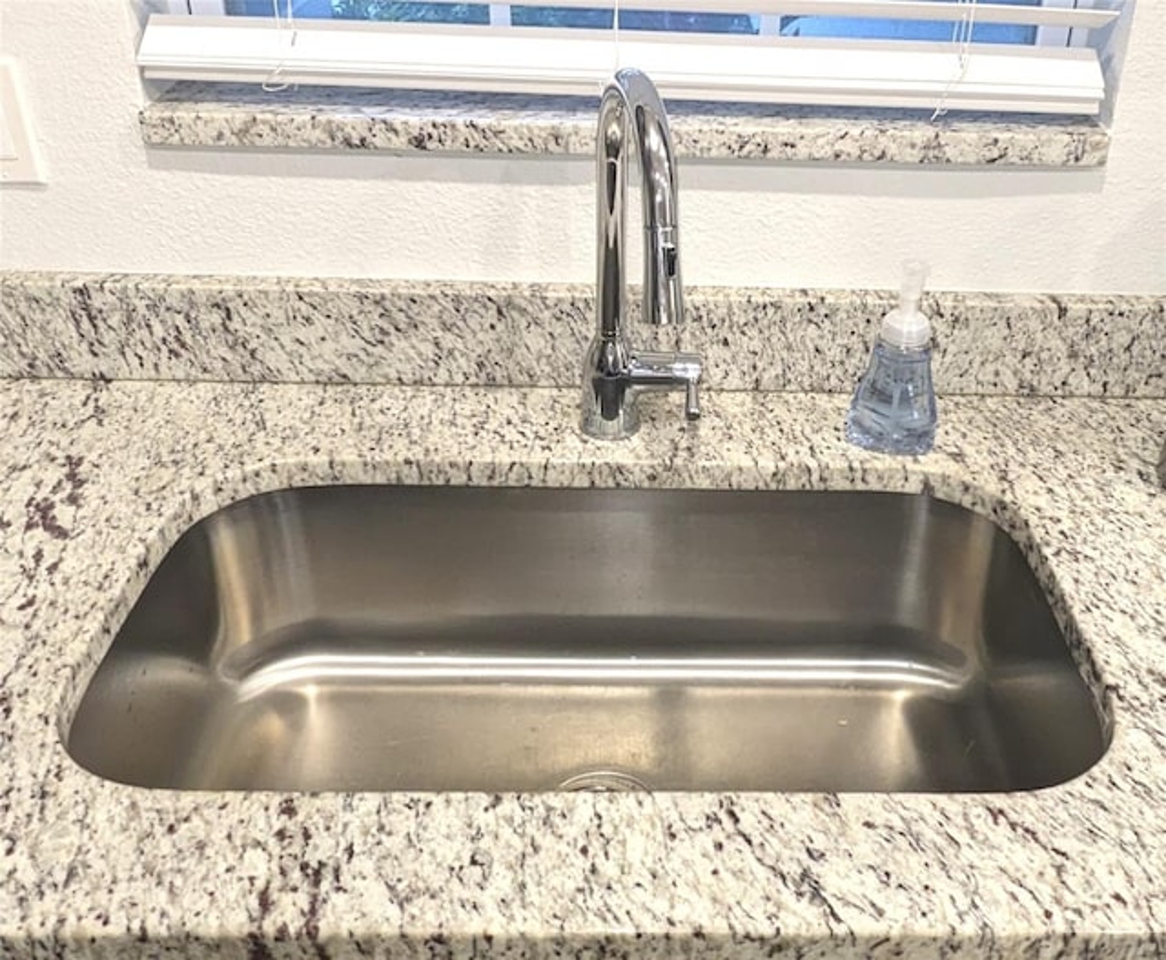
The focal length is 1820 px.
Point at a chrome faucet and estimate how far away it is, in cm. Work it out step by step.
Position in the image: (660, 263)
Edge pixels: (631, 434), (634, 70)
Size in pixels = √((634 - 631)² + (434 - 70)²) = 364 px
True size ≈ 31.2 cm
Depth = focal length · true size / size in pixels = 1820 · 31.2 / 364 = 156.0 cm
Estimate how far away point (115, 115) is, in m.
1.672
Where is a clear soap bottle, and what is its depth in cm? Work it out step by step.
Position in the image: (899, 379)
Edge pixels: (886, 452), (917, 261)
Size in pixels = √((917 - 886)² + (452 - 261)²) = 193 px
True size ≈ 17.6 cm
Depth = focal length · true size / size in pixels = 1820 · 17.6 / 193 = 166.0 cm
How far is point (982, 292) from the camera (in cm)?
174.0
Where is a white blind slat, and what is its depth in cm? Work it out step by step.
Position in the image: (634, 48)
Edge pixels: (139, 55), (1101, 77)
Size in pixels = √((1101 - 139)² + (77 - 55)²) = 962 px
True size ≈ 88.8 cm
Depth = focal length · true size / size in pixels = 1820 · 88.8 / 962 = 168.0 cm
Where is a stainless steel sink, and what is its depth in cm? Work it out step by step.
Position in the image: (593, 647)
Edge pixels: (112, 647), (1066, 647)
Size in pixels = 1066 - 112 = 954 px
True size ≈ 88.9 cm
Depth = focal length · true size / size in pixels = 1820 · 88.9 / 954 = 169.6 cm
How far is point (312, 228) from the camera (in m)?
1.717
